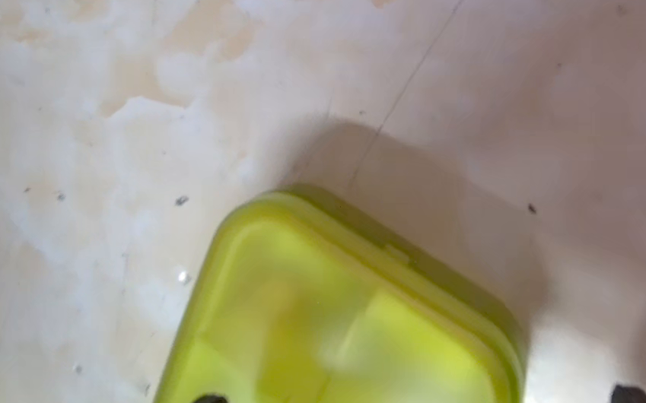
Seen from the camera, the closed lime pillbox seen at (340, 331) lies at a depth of 10.0cm.
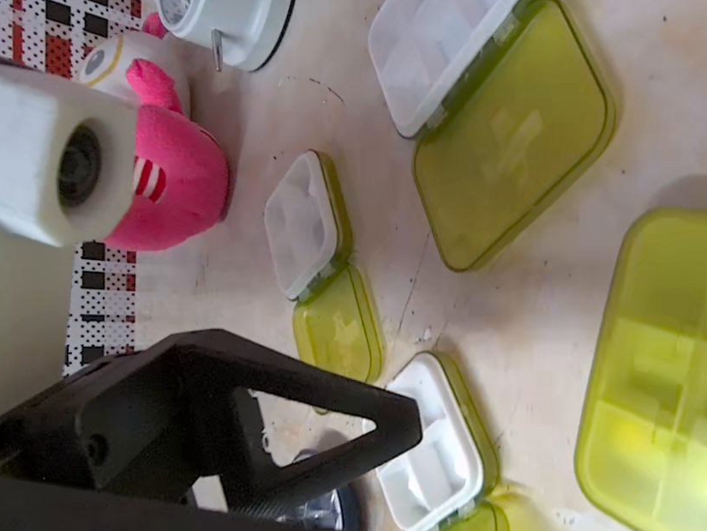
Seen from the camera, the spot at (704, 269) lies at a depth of 15.6cm.
